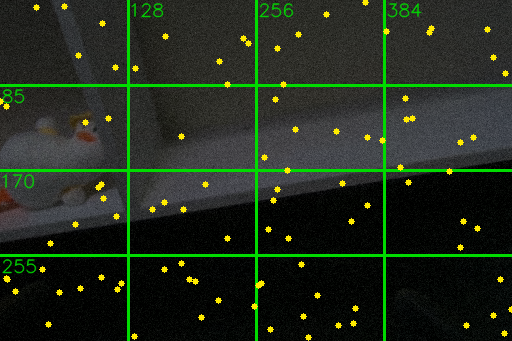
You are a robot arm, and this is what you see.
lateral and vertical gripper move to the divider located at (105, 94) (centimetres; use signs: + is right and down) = [-10.0, -0.2]
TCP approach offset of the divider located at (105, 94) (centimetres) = 21.2
